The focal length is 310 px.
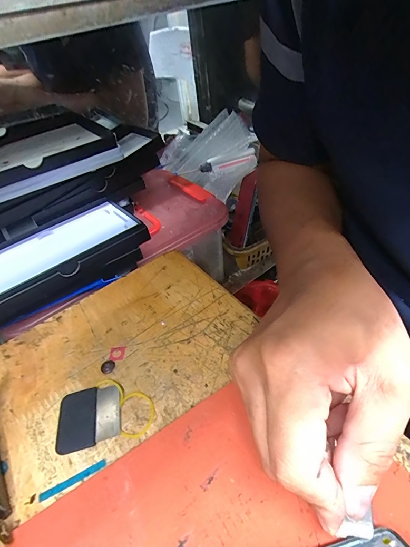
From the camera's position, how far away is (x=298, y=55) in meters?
0.237

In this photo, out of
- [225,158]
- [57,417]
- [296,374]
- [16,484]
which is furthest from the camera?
[225,158]

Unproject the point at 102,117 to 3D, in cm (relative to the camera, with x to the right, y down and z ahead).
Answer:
(-14.6, -22.1, 44.3)

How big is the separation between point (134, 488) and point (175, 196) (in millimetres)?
375

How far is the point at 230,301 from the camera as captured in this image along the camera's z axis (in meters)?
0.268

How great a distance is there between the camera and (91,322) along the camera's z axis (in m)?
0.268

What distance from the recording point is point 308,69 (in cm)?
23.8

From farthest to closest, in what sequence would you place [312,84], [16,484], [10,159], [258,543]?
1. [10,159]
2. [312,84]
3. [16,484]
4. [258,543]

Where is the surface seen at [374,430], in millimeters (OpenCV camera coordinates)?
(75, 69, 138)

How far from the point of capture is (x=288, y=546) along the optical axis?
5.87 inches

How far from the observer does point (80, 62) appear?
0.358 meters

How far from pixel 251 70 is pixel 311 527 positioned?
864 millimetres

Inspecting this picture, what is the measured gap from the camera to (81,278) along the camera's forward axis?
0.307 m

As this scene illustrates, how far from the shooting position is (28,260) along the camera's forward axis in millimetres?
333

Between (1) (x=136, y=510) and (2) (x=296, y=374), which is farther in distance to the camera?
(1) (x=136, y=510)

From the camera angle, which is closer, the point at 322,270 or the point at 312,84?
the point at 322,270

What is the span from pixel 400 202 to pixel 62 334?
290 mm

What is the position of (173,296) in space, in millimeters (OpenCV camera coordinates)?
(-28, 21, 279)

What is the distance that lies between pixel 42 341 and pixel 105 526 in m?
0.147

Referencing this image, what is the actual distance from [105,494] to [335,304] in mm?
161

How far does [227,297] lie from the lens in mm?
271

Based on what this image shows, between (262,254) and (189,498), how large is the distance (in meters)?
0.410

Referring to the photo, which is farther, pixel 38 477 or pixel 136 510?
pixel 38 477
